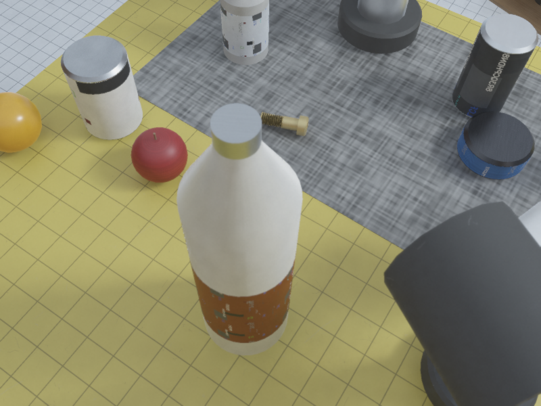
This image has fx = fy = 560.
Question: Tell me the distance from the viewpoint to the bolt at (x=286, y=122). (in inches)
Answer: 27.7 inches

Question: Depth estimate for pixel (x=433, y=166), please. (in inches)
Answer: 27.4 inches

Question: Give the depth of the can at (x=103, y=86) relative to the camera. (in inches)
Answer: 24.7 inches

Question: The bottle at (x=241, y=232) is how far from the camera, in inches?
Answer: 14.3 inches

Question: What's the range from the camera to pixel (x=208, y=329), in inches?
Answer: 22.1 inches

